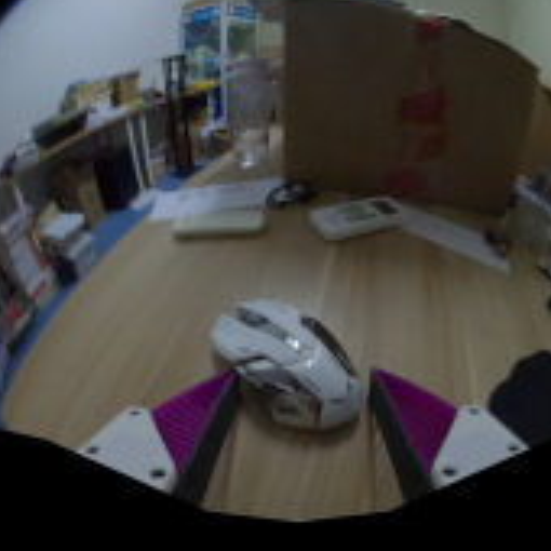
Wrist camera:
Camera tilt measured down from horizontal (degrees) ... 42
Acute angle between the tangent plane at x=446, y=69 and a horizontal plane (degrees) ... 90
